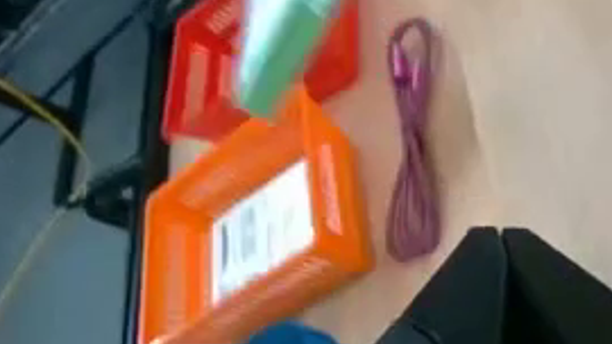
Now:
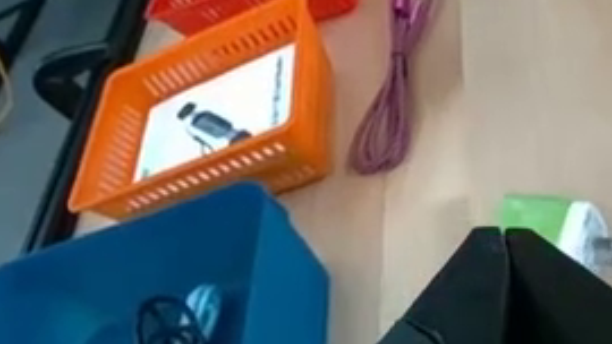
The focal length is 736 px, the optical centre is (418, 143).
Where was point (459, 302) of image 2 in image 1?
on the gripper
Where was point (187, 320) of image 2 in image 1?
out of view
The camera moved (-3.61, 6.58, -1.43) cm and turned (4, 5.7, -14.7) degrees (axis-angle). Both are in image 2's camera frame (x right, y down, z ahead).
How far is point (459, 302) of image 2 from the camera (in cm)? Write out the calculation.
In image 1: it moves with the camera, so can't triangulate
Depth by eye ≈ 8.0 cm
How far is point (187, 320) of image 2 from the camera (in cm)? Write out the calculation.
In image 1: out of view, so can't triangulate
Depth by eye ≈ 36.3 cm
